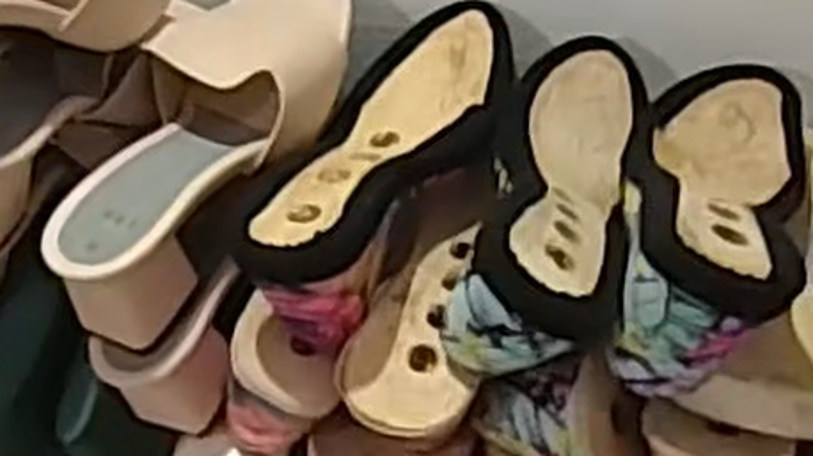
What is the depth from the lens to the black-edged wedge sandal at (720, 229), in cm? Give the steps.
Edges: (723, 64), (684, 393)
Actual size across the line of sight ≈ 15.1 cm
Size in pixels = sqrt((723 - 684)^2 + (393 - 64)^2) = 331 px
Focal length ≈ 1320 px
Depth = focal length * actual size / size in pixels = 1320 * 15.1 / 331 = 60.2 cm
